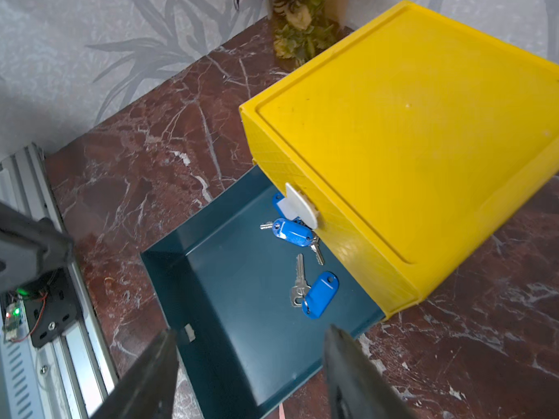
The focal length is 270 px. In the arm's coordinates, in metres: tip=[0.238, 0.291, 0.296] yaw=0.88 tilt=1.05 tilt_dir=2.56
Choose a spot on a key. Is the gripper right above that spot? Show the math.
Key: at (300, 288)
Where the gripper would land: (290, 364)
Offset right in the picture ≈ 0.015 m
Offset up in the picture ≈ 0.066 m
Picture right, in the arm's axes = (cos(yaw), sin(yaw)) = (cos(0.88), sin(0.88)) = (0.637, 0.771)
Picture up, in the arm's axes = (-sin(yaw), cos(yaw)) = (-0.771, 0.637)
Move = offset right · picture right + offset up · picture up = 0.015 · (0.637, 0.771) + 0.066 · (-0.771, 0.637) = (-0.041, 0.054) m
Target = tip + move = (0.238, 0.291) + (-0.041, 0.054) = (0.197, 0.345) m
Length of the move = √((-0.041)² + 0.054²) = 0.068 m
Lined up (within 0.02 m)? 0.068 ≥ 0.02, so no
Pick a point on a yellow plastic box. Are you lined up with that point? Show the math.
Yellow plastic box: at (420, 128)
Where the gripper would land: (290, 364)
Offset right in the picture ≈ 0.114 m
Offset up in the picture ≈ 0.136 m
Picture right, in the arm's axes = (cos(yaw), sin(yaw)) = (cos(0.88), sin(0.88)) = (0.637, 0.771)
Picture up, in the arm's axes = (-sin(yaw), cos(yaw)) = (-0.771, 0.637)
Move = offset right · picture right + offset up · picture up = 0.114 · (0.637, 0.771) + 0.136 · (-0.771, 0.637) = (-0.032, 0.175) m
Target = tip + move = (0.238, 0.291) + (-0.032, 0.175) = (0.206, 0.466) m
Length of the move = √((-0.032)² + 0.175²) = 0.178 m
Lined up (within 0.02 m)? 0.178 ≥ 0.02, so no
